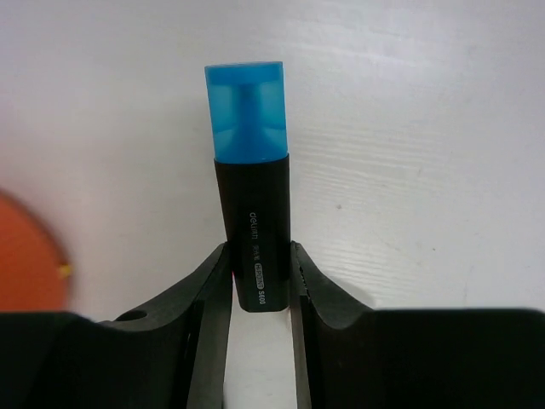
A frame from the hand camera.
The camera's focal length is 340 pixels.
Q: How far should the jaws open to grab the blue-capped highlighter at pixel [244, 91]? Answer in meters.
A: Close to 0.027 m.
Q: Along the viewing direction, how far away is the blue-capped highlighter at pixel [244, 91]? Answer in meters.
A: Looks like 0.111 m.
